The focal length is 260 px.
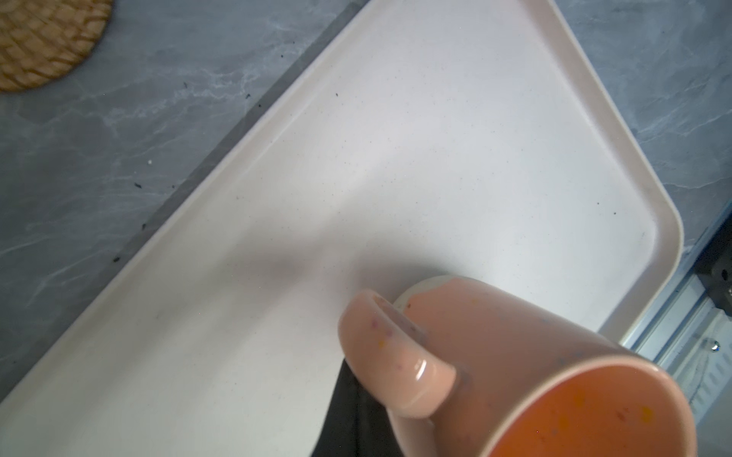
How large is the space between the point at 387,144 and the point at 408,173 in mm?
20

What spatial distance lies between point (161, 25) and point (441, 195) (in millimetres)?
166

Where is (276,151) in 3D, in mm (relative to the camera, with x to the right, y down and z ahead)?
(-43, -36, 136)

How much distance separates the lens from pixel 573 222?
0.591ft

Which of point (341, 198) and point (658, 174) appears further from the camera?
point (658, 174)

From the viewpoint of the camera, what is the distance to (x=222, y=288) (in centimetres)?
13.7

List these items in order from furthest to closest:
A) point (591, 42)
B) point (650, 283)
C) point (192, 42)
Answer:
point (650, 283) → point (591, 42) → point (192, 42)

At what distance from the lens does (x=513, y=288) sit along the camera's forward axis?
0.18m

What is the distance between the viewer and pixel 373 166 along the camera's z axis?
0.484 feet

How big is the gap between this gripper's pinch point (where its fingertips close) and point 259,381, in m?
0.08

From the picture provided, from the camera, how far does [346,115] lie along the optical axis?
5.57 inches

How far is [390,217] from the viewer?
0.15m

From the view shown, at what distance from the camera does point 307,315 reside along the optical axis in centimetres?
14.8

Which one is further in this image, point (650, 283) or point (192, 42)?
point (650, 283)

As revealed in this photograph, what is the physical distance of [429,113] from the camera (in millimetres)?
151

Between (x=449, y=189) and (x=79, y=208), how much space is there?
194mm

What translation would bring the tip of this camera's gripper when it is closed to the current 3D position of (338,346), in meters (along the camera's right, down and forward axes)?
(-0.010, 0.018, 0.060)

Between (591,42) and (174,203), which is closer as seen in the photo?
(174,203)

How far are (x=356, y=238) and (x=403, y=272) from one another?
36mm

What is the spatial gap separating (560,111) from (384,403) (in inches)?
7.81

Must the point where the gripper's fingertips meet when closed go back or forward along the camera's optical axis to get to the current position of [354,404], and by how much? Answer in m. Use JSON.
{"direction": "back", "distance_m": 0.024}

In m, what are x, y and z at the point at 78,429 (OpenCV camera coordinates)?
(-0.141, 0.097, 0.129)

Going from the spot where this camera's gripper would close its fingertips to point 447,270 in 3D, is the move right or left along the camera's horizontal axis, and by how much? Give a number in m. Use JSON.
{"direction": "right", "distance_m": 0.058}

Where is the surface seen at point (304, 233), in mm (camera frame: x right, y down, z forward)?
(-29, 5, 143)

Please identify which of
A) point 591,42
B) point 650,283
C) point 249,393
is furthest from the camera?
point 650,283

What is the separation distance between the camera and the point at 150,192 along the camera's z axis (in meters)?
0.13
